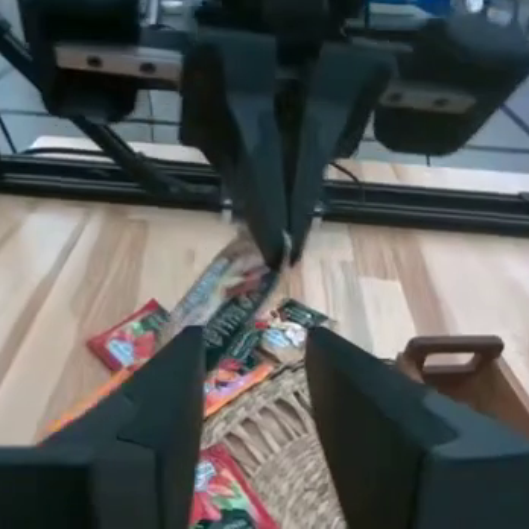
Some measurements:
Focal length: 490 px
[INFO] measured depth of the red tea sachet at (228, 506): 31.2 cm
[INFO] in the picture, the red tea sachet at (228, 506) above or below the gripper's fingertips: Below
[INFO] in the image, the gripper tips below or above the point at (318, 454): Above
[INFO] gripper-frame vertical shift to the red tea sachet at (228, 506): Down: 20.3 cm
